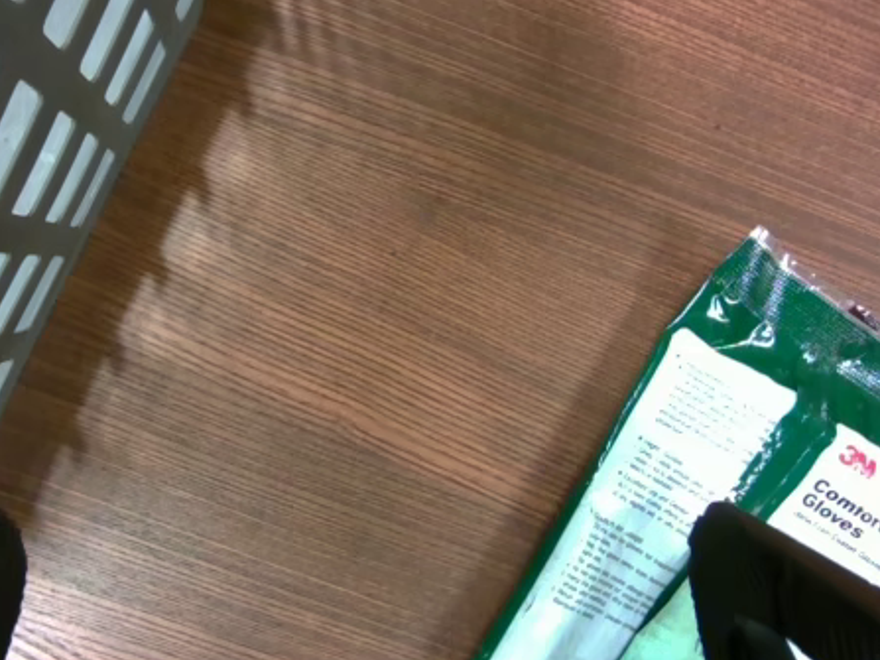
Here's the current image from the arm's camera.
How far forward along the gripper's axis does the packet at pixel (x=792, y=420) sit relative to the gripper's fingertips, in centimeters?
13.1 cm
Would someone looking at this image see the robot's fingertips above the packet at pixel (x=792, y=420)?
no
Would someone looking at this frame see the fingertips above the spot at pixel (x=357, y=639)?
yes
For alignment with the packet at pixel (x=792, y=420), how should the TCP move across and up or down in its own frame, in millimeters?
right: 167 mm, down: 71 mm
